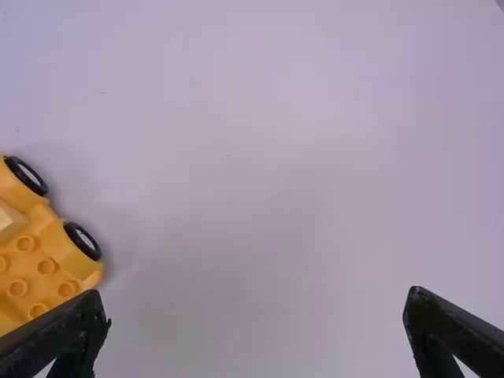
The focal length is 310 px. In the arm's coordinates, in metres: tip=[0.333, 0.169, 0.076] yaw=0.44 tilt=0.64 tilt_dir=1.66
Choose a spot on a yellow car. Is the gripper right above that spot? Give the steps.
Yellow car: pixel (50, 256)
Going straight down, the gripper lands at: (213, 269)
Gap right in the picture ≈ -0.088 m
Gap up in the picture ≈ 0.012 m
Picture right, in the arm's axes = (cos(yaw), sin(yaw)) = (cos(0.44), sin(0.44)) = (0.905, 0.426)
Picture up, in the arm's axes = (-sin(yaw), cos(yaw)) = (-0.426, 0.905)
Move = gap right * picture right + gap up * picture up = -0.088 * (0.905, 0.426) + 0.012 * (-0.426, 0.905) = (-0.085, -0.027) m
Goal = tip + move = (0.333, 0.169) + (-0.085, -0.027) = (0.248, 0.142) m
Length of the move = sqrt((-0.085)^2 + (-0.027)^2) = 0.089 m
Lined up (within 0.02 m)? 0.089 >= 0.02, so no
